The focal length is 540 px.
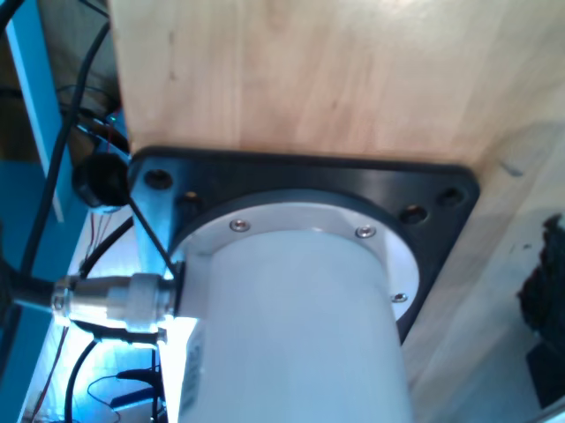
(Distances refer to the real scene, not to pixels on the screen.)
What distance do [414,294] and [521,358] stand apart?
0.120 meters

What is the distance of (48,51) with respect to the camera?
104.1 centimetres

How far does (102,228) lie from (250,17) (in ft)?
3.824

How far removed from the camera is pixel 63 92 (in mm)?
1102

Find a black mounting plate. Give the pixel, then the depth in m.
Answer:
(424, 189), 0.224 m

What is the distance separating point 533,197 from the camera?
238 mm

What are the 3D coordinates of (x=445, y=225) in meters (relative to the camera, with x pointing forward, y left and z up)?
(0.241, -0.074, -0.005)

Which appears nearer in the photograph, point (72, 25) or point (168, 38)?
point (168, 38)

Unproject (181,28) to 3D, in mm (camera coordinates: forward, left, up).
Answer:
(179, 33, 62)

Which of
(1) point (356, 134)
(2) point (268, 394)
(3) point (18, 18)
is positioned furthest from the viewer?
(3) point (18, 18)

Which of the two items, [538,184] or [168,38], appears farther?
[538,184]

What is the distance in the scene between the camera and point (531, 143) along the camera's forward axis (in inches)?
8.53

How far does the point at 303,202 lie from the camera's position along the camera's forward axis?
21.7 cm

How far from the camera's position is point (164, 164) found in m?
0.213

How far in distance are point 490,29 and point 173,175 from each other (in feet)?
0.419

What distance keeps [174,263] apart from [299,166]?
2.87 inches

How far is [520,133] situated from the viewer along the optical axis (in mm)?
213

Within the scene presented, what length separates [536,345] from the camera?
1.060ft
